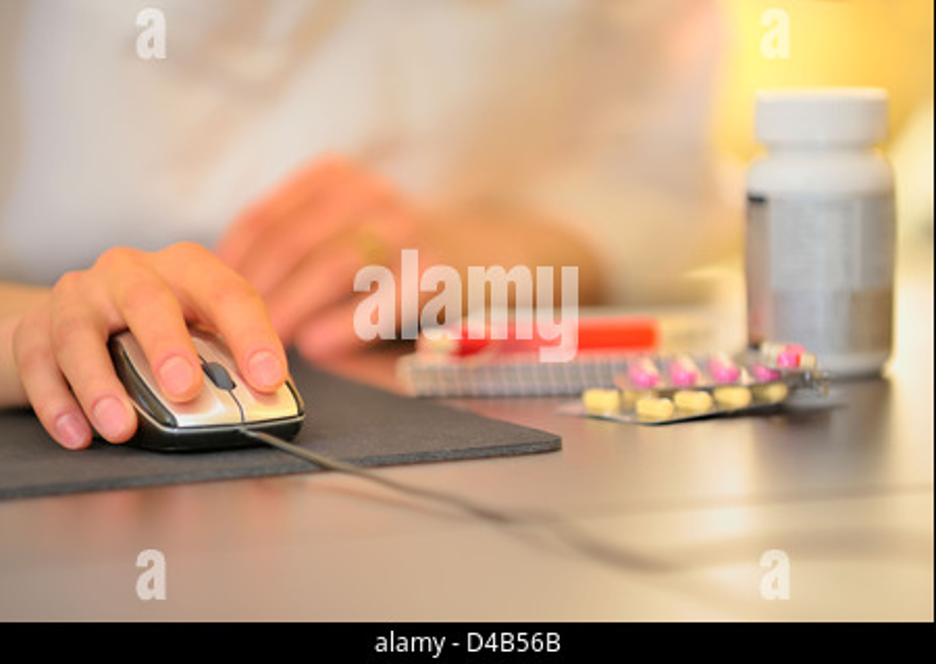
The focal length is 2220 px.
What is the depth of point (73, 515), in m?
0.684
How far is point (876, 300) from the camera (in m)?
0.911
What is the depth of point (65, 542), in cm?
65.8
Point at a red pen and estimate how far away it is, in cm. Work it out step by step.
Position in the image: (512, 344)
Opposite edges: (417, 344), (658, 332)
Size in the image = √((658 - 417)² + (344 - 332)²) = 241 px
Actual size ≈ 10.4 cm
Depth = focal length · actual size / size in the image = 2220 · 10.4 / 241 = 95.8 cm
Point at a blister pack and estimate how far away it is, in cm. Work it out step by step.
Position in the image: (704, 386)
Opposite edges: (560, 409), (822, 371)
Size in the image = √((822 - 560)² + (409 - 371)²) = 265 px
Actual size ≈ 10.0 cm
Depth = focal length · actual size / size in the image = 2220 · 10.0 / 265 = 83.8 cm
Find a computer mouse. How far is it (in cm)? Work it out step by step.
Position in the image: (209, 404)
Opposite edges: (119, 377), (302, 423)
Size in the image = √((302 - 119)² + (423 - 377)²) = 189 px
Actual size ≈ 6.4 cm
Depth = focal length · actual size / size in the image = 2220 · 6.4 / 189 = 75.2 cm
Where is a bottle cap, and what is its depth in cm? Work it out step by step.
Position in the image: (822, 115)
Opposite edges: (758, 117), (887, 115)
Size in the image = √((887 - 758)² + (117 - 115)²) = 129 px
Actual size ≈ 5.3 cm
Depth = focal length · actual size / size in the image = 2220 · 5.3 / 129 = 91.2 cm
